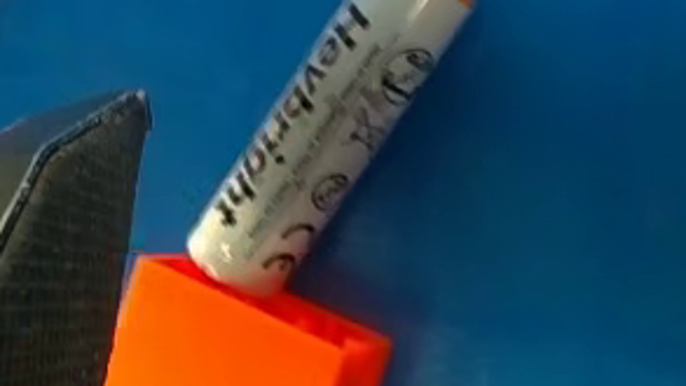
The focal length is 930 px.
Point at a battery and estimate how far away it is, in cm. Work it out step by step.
Location: (335, 122)
Edge pixels: (287, 92), (376, 151)
Size in pixels = √((376 − 287)² + (151 − 92)²) = 107 px
Physical size ≈ 1.5 cm
Distance from the camera = focal length × physical size / size in pixels = 930 × 1.5 / 107 = 13.0 cm
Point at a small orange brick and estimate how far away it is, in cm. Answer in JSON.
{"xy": [244, 377], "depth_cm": 12.1}
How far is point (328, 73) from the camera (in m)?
0.128
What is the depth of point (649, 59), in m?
0.118
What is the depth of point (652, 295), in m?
0.113
